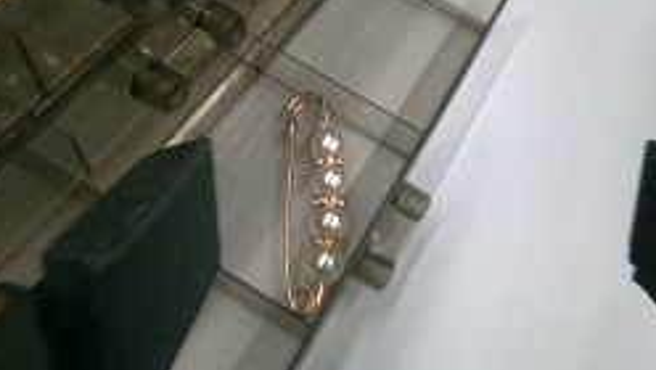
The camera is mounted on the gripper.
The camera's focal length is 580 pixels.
(1) For this photo, is the spot at pixel (205,321) or the spot at pixel (173,83) closer to the camera? Use a full sentence.
Solution: Weighing the spot at pixel (205,321) against the spot at pixel (173,83) for camera distance, the nearer is the spot at pixel (173,83).
(2) Can you tell how far the spot at pixel (601,358) is from the camera? In m, please. Use a full sentence.
Solution: In this image, the depth of the spot at pixel (601,358) is roughly 0.180 m.
(3) Please tell me the depth of the spot at pixel (305,183) as seen from the camera. In m, please. Use a full sentence.
Solution: Relative to the camera, the spot at pixel (305,183) sits at a depth of 0.195 m.
(4) what's the real distance the spot at pixel (448,265) to the spot at pixel (173,83)
In m, please. Use a full sentence.
Solution: Measured in 3D, the distance from the spot at pixel (448,265) to the spot at pixel (173,83) is 0.103 m.
(5) What's the distance to the spot at pixel (495,268) from the camera position? In m, please. Use a full sentence.
Solution: The camera is separated from the spot at pixel (495,268) by 0.189 m.
(6) Give an estimate of the distance between the spot at pixel (495,268) and the spot at pixel (305,183). In m, please. Use a full sentence.
Solution: As the crow flies, the spot at pixel (495,268) to the spot at pixel (305,183) is 0.069 m.
